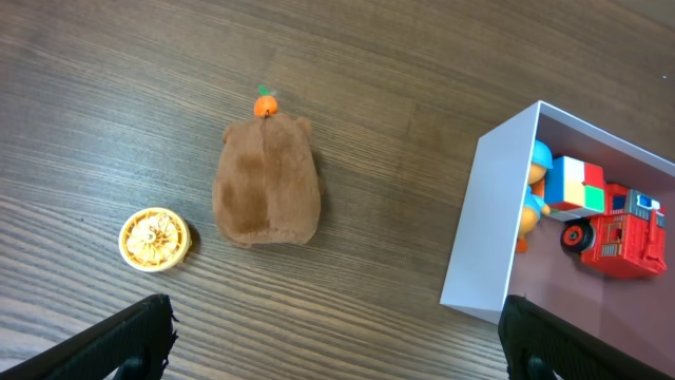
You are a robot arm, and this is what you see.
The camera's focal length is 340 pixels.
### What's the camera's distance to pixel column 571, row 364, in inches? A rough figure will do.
3 inches.

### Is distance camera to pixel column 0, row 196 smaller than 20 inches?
Yes.

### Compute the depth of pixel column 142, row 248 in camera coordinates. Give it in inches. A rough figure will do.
10 inches.

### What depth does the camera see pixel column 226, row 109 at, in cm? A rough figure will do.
33 centimetres.

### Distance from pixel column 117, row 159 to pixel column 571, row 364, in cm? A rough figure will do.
34 centimetres.

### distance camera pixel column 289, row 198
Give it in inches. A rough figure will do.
10 inches.

